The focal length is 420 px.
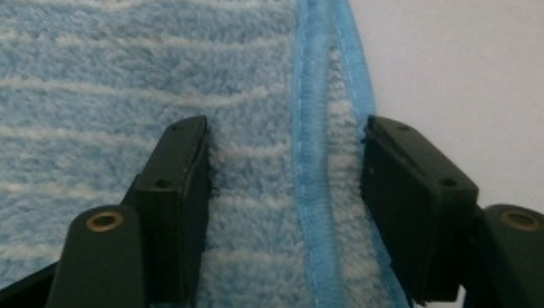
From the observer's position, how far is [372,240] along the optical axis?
97 millimetres

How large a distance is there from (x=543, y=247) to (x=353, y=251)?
39 mm

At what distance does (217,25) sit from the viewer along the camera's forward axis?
12.4 cm

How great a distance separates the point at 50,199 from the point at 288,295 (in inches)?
2.32

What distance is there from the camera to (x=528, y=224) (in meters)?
0.069

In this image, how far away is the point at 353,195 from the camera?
10.0 cm

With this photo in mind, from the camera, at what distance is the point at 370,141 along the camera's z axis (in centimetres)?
9.5

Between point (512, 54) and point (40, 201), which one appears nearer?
point (40, 201)

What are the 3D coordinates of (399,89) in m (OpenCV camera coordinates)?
(0.040, -0.021, 0.132)

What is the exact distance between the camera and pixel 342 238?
97 mm

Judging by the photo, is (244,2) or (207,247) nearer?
(207,247)

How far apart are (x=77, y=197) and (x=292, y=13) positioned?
0.081 m

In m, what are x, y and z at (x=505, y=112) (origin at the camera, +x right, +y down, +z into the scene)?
(0.071, -0.013, 0.131)

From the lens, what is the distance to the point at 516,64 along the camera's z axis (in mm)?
137

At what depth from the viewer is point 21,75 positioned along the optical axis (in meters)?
0.113

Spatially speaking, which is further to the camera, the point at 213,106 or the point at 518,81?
the point at 518,81

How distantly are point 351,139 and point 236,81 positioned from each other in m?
0.035
